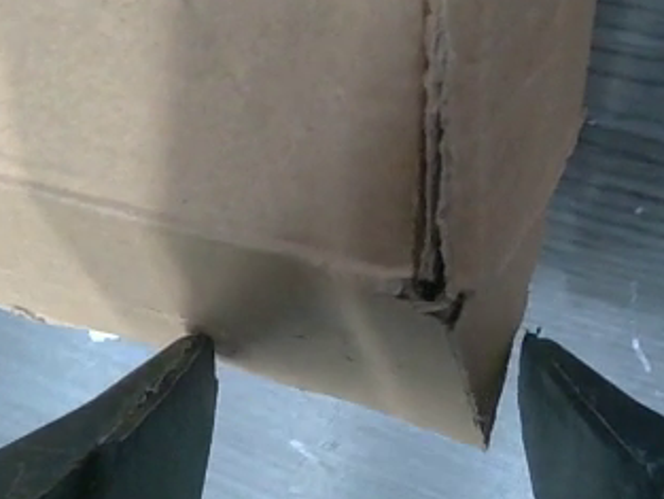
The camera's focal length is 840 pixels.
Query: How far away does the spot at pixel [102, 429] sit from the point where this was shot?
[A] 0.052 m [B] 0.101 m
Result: [B] 0.101 m
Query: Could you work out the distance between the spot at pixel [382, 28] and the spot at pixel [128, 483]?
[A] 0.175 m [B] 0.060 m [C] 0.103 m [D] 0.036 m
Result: [B] 0.060 m
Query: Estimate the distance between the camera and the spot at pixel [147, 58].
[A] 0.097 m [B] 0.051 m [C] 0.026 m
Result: [A] 0.097 m
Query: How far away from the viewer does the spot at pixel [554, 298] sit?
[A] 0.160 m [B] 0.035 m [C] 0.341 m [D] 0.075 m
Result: [A] 0.160 m
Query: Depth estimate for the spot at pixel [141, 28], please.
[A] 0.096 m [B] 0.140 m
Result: [A] 0.096 m
